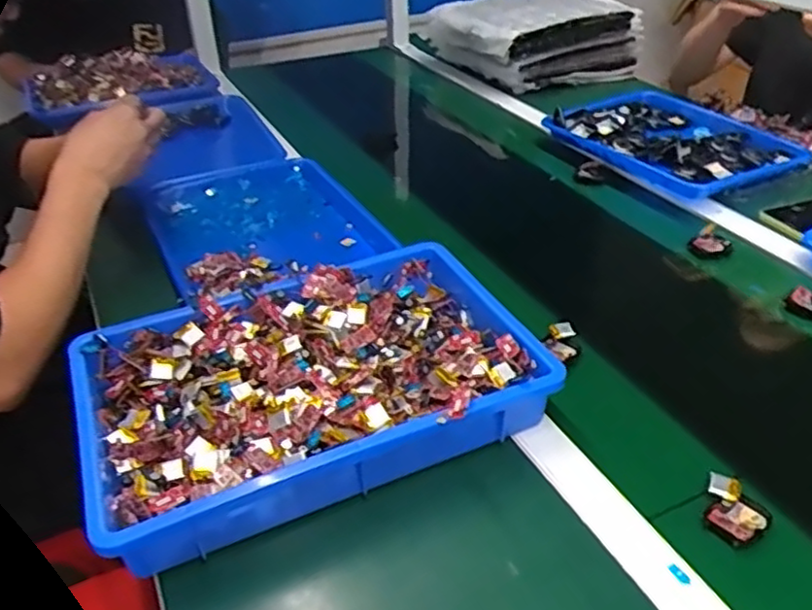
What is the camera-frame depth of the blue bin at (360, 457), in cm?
62.2
